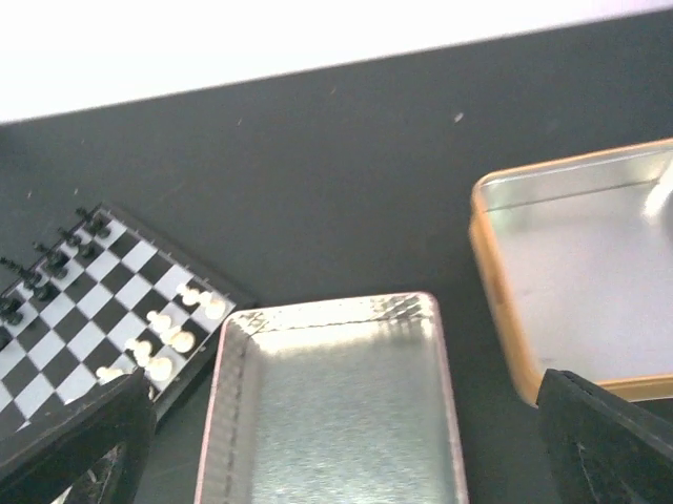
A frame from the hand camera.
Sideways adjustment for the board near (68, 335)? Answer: Maybe 10.7 inches to the left.
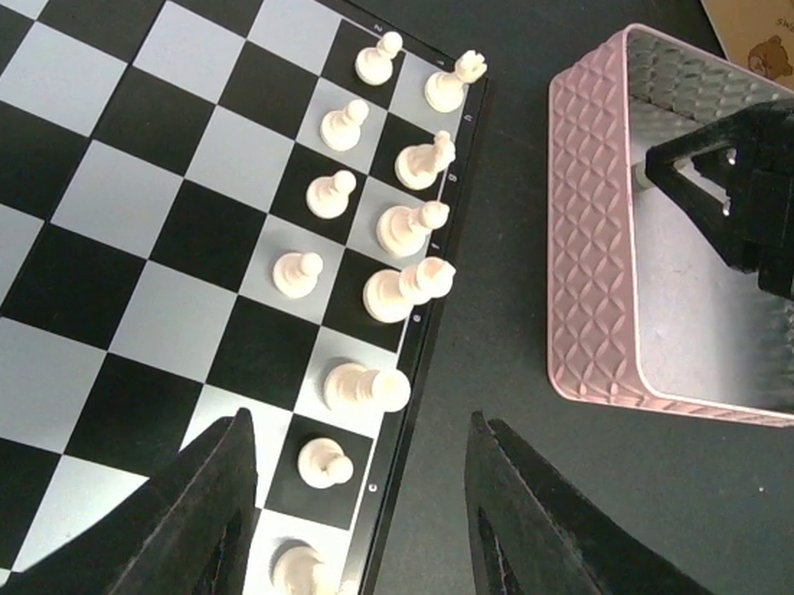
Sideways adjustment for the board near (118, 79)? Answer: Maybe 3.4 inches to the left.
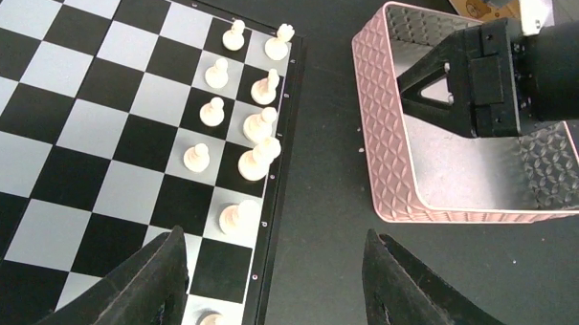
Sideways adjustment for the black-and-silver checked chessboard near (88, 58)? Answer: Maybe 4.8 inches to the left.
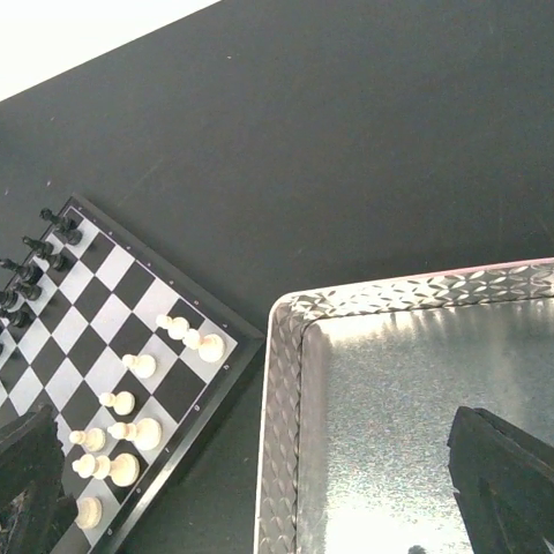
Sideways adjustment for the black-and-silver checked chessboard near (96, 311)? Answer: Maybe 4.9 inches to the left.
